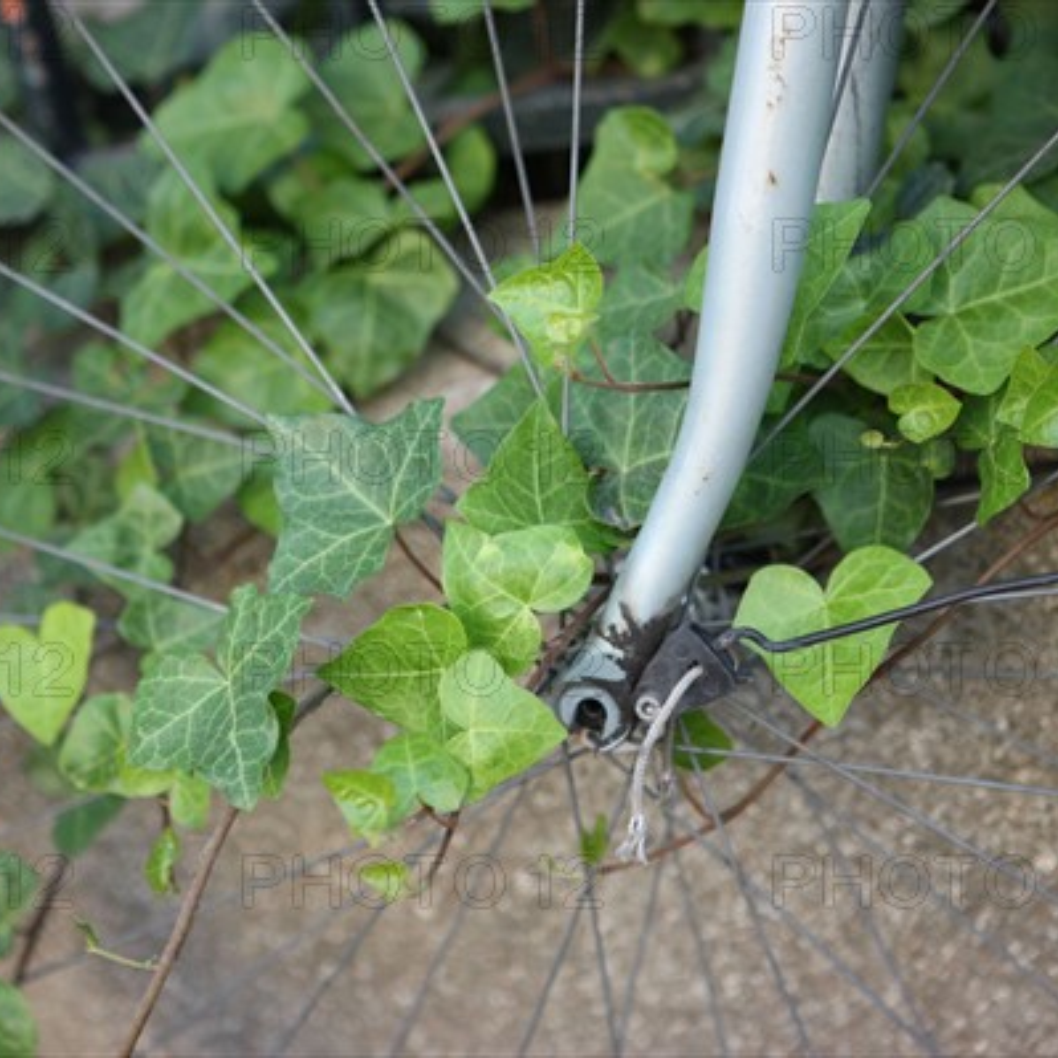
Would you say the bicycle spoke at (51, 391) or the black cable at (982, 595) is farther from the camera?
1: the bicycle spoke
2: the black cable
1
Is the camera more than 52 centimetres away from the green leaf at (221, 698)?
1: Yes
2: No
1
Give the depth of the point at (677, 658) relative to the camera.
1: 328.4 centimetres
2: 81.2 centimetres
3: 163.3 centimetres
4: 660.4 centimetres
2
